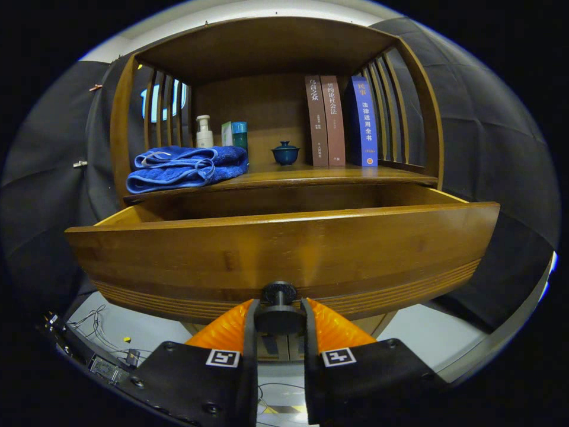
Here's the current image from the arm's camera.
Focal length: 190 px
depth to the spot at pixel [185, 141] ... 486 millimeters
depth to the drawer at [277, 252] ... 140 millimeters
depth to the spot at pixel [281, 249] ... 139 millimeters
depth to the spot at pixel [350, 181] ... 247 millimeters
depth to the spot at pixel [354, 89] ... 337 millimeters
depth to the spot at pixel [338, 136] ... 396 millimeters
